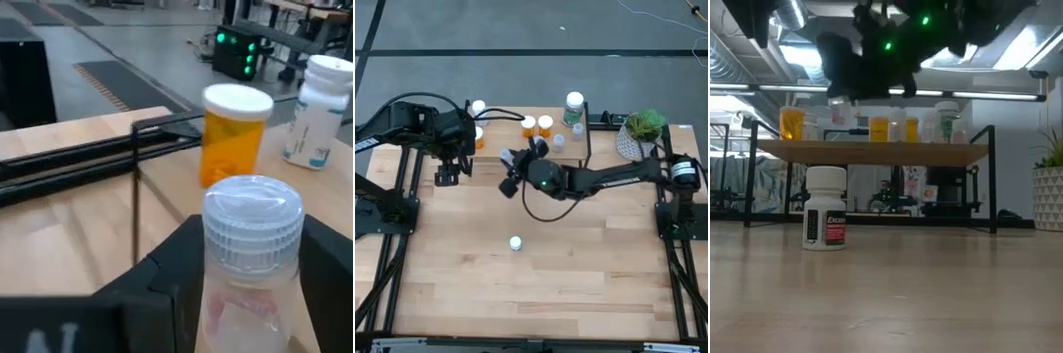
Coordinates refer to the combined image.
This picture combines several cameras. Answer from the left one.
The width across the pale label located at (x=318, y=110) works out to 3 cm.
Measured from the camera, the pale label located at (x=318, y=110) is 25 cm away.
